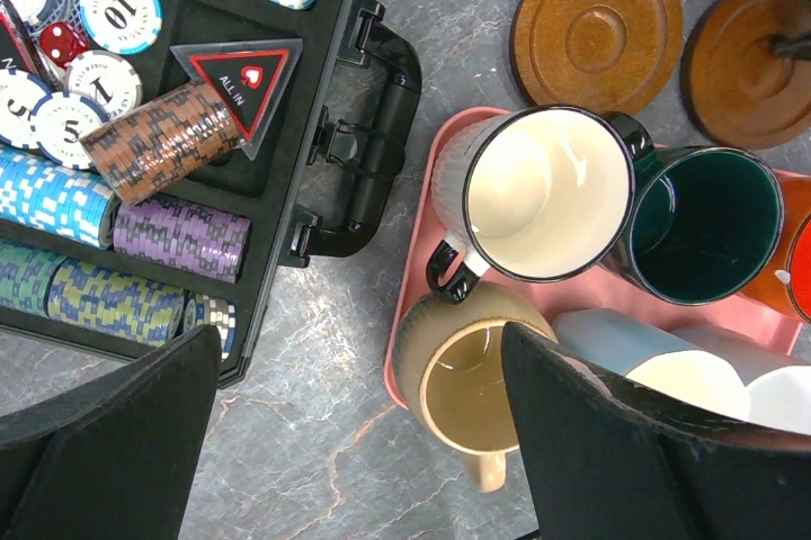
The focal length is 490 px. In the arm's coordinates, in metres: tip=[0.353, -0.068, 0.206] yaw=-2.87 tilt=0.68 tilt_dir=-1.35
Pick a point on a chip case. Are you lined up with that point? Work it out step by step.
Chip case: at (274, 125)
Where the gripper would land if lowered straight down: (350, 247)
Error right in the image ≈ -0.043 m
Error up in the image ≈ 0.074 m
Image right, in the arm's axes = (cos(yaw), sin(yaw)) = (cos(-2.87), sin(-2.87)) = (-0.963, -0.268)
Image up, in the arm's axes = (-sin(yaw), cos(yaw)) = (0.268, -0.963)
Move = error right × image right + error up × image up = -0.043 × (-0.963, -0.268) + 0.074 × (0.268, -0.963) = (0.061, -0.060) m
Goal = tip + move = (0.353, -0.068) + (0.061, -0.060) = (0.414, -0.128) m
Distance to move = √(0.061² + (-0.060)²) = 0.086 m
Lined up (within 0.02 m)? 0.086 ≥ 0.02, so no
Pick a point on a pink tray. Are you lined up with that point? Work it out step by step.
Pink tray: at (419, 214)
Where the gripper would land if lowered straight down: (350, 247)
Error right in the image ≈ 0.046 m
Error up in the image ≈ 0.020 m
Image right, in the arm's axes = (cos(yaw), sin(yaw)) = (cos(-2.87), sin(-2.87)) = (-0.963, -0.268)
Image up, in the arm's axes = (-sin(yaw), cos(yaw)) = (0.268, -0.963)
Move = error right × image right + error up × image up = 0.046 × (-0.963, -0.268) + 0.020 × (0.268, -0.963) = (-0.039, -0.032) m
Goal = tip + move = (0.353, -0.068) + (-0.039, -0.032) = (0.314, -0.100) m
Distance to move = √((-0.039)² + (-0.032)²) = 0.050 m
Lined up (within 0.02 m)? 0.050 ≥ 0.02, so no
